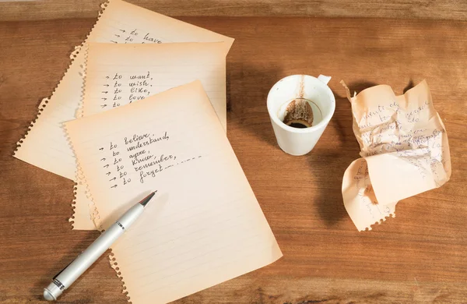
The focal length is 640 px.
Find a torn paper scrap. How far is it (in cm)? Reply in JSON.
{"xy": [394, 152], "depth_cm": 59.8}
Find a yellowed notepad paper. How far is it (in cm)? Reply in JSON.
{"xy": [149, 78], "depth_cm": 65.6}
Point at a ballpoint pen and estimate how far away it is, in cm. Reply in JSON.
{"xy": [93, 251], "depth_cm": 57.3}
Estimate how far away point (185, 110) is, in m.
0.639
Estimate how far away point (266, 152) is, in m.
0.621
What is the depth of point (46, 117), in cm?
64.6
